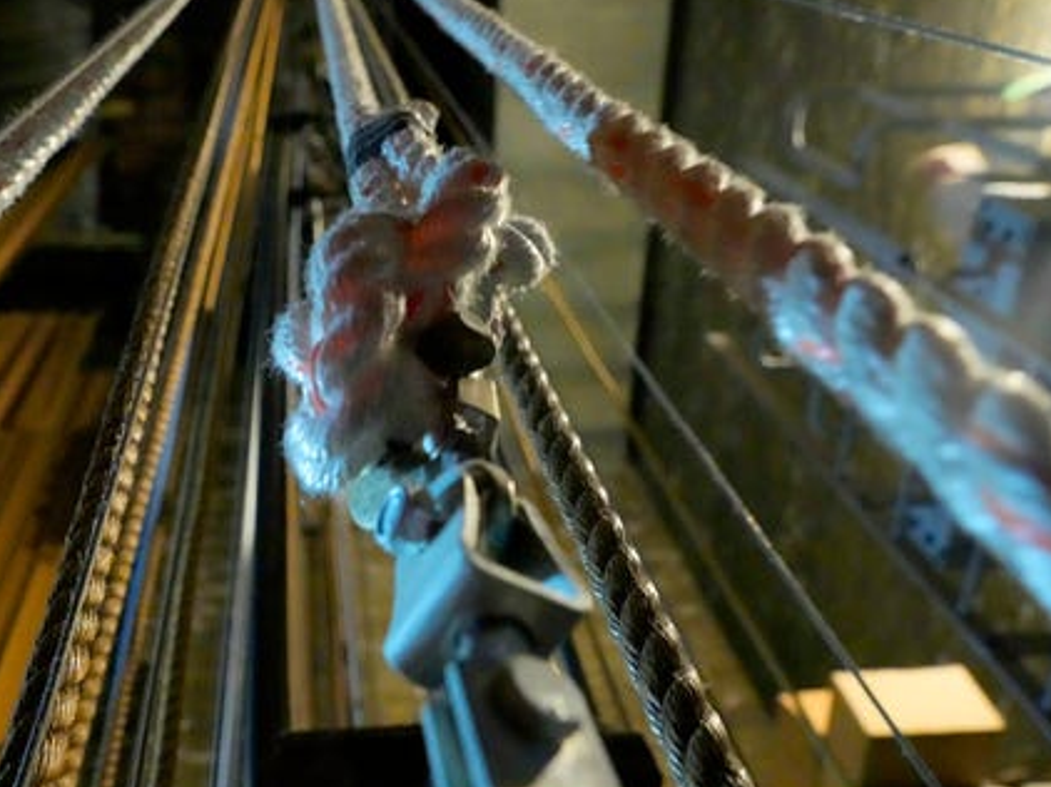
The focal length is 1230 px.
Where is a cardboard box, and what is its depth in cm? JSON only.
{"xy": [920, 721], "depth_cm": 278.7}
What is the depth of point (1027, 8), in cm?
345.6
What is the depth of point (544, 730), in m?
0.732
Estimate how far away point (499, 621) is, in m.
0.766
